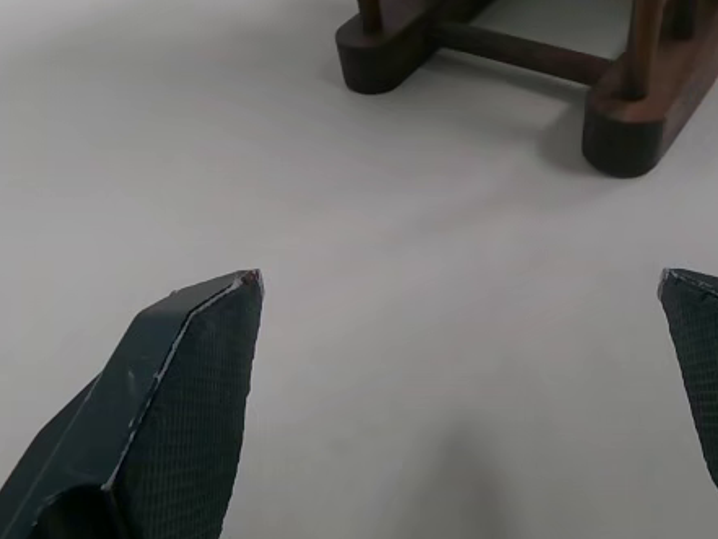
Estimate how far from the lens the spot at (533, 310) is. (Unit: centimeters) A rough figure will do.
The depth is 15 centimeters.
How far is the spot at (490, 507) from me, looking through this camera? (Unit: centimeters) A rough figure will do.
Its depth is about 12 centimeters.
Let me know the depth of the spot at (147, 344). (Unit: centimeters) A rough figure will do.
Somewhere near 7 centimeters.
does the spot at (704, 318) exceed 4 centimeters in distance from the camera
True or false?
true
